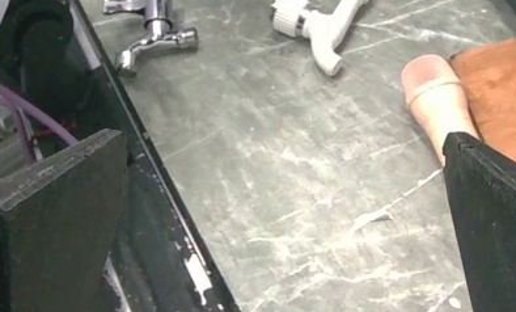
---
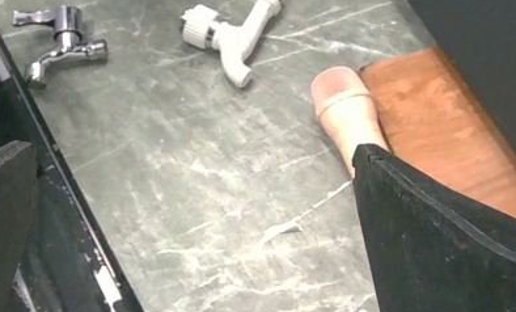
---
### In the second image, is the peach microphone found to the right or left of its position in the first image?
left

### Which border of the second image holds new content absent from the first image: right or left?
right

